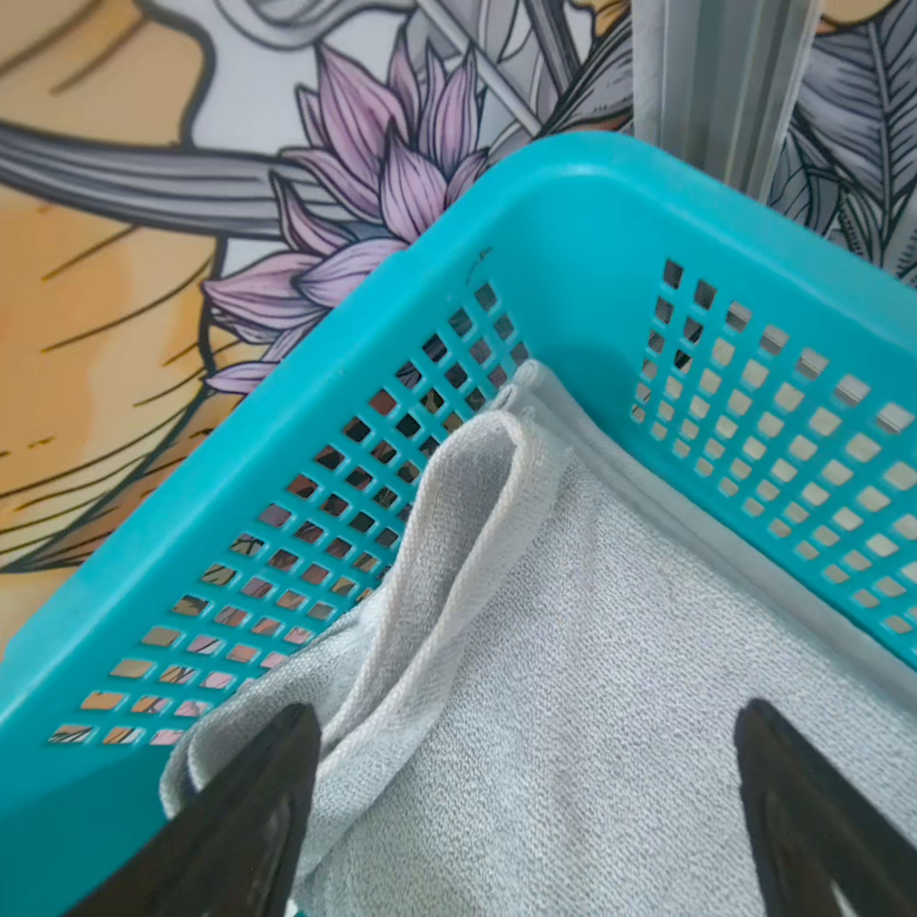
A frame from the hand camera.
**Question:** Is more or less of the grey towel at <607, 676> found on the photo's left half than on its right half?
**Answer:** Less

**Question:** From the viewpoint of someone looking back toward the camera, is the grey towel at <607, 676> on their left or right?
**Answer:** Left

